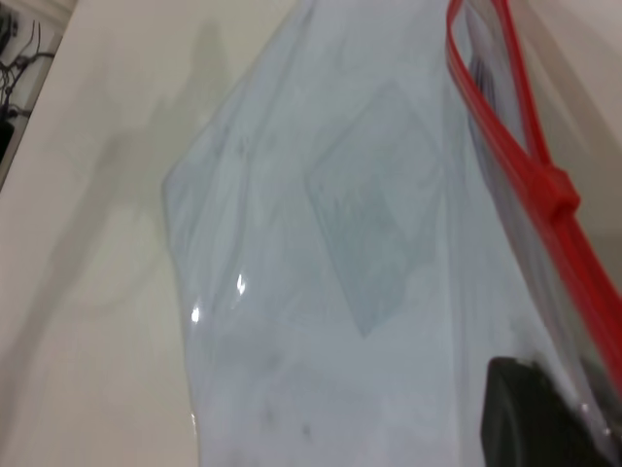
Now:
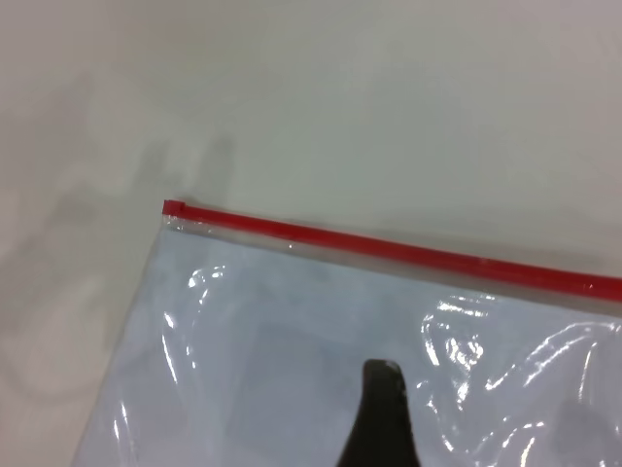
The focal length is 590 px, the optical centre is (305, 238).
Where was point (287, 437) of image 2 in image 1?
[430, 287]
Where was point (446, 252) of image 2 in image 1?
out of view
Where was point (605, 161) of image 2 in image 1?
out of view
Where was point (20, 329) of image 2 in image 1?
[122, 270]
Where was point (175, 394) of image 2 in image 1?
[282, 282]
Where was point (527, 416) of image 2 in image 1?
out of view
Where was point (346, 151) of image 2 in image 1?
out of view
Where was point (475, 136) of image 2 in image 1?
out of view
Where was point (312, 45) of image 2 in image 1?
out of view
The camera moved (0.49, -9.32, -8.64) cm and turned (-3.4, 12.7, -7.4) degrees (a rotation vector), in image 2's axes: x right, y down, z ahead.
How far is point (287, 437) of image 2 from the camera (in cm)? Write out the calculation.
Same point in image 1: (430, 287)
Lens distortion: small
Without the rotation = (430, 287) rotated by (3.4, -12.7, 7.4) degrees = (293, 258)
Shift in y = 258 − 437 = -179 px
Pixels from centre = 258 − 238 = 20 px
Depth = (focal length × move down − pixels from centre × move ahead) / shift = (590 × (-9.32) − 20 × (-8.64)) / (-179) = (-5498.8 − (-172.8)) / (-179) = -5326 / (-179) = 29.8 cm
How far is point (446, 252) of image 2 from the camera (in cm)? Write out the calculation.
Same point in image 1: out of view, so can't triangulate
Depth ≈ 28.3 cm
